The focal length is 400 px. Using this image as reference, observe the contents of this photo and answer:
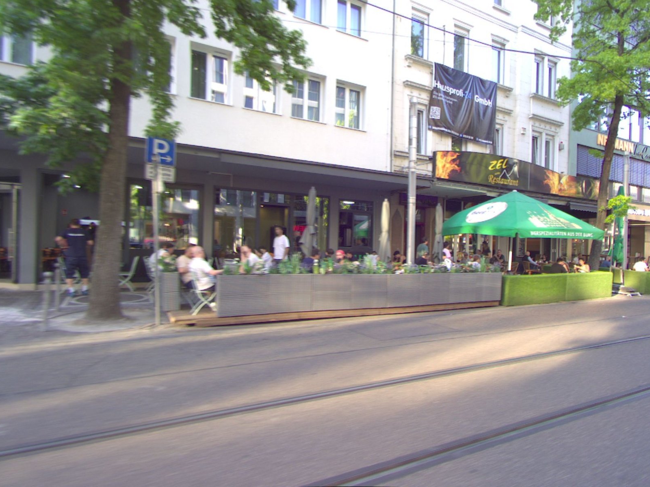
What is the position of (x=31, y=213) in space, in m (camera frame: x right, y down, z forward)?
(-7.52, -0.73, 10.84)

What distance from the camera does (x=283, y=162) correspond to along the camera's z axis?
11227mm

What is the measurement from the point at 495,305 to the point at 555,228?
353 cm

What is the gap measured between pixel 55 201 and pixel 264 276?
15.1 m

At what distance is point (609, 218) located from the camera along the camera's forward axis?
1447cm

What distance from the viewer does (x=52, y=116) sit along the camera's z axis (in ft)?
22.0

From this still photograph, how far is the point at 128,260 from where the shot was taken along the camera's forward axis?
1188 centimetres

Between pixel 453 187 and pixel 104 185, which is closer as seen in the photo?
pixel 104 185

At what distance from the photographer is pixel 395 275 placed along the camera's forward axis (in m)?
9.30

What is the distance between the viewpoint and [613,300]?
37.2ft

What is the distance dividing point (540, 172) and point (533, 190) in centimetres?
97

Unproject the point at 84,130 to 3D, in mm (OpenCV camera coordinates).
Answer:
(-4374, -1977, 7647)

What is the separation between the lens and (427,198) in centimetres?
1629

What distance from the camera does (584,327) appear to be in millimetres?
7281

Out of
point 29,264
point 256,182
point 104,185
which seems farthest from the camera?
point 256,182

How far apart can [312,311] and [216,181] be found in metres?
6.27

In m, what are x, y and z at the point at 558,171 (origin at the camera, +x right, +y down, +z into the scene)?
(12.34, -3.65, 20.37)

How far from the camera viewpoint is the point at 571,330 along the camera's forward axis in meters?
6.96

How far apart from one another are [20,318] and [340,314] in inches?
229

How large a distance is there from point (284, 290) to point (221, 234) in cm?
1004

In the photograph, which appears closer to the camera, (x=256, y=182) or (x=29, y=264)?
(x=29, y=264)

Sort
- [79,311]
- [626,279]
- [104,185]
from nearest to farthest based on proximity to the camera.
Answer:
[104,185]
[79,311]
[626,279]

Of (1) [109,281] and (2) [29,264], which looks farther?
(2) [29,264]
